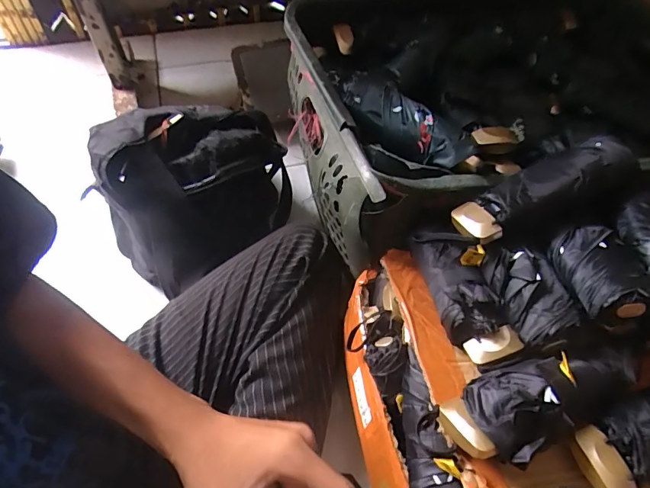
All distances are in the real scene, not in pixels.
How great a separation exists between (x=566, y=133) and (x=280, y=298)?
1.278 feet

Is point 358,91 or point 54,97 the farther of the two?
point 54,97

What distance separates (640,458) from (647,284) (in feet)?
0.435

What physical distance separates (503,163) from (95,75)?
37.93 inches

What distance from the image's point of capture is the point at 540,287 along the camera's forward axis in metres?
0.368

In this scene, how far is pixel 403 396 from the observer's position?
419 millimetres

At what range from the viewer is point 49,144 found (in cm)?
118.6

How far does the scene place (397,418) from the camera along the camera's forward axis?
1.405 ft

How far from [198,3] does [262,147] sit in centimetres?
47.1

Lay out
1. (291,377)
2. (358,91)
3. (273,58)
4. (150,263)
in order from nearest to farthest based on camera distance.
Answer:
(358,91), (291,377), (150,263), (273,58)

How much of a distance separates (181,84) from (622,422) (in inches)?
40.46

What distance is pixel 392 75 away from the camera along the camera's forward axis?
1.765ft

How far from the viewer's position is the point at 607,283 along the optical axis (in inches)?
13.57

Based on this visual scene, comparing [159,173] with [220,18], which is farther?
[220,18]

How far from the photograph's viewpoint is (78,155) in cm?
118.0

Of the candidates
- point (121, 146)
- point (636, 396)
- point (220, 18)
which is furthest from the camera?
point (220, 18)

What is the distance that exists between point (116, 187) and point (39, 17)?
2.445 ft

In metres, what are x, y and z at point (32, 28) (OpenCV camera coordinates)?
(-0.690, -0.508, 1.016)

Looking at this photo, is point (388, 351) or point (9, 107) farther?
point (9, 107)

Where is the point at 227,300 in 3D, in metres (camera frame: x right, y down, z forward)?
(-0.123, 0.071, 0.545)

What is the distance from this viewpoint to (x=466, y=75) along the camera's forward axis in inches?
23.89

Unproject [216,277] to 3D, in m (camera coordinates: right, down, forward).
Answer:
(-0.141, 0.044, 0.559)

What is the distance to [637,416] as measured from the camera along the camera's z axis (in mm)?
345
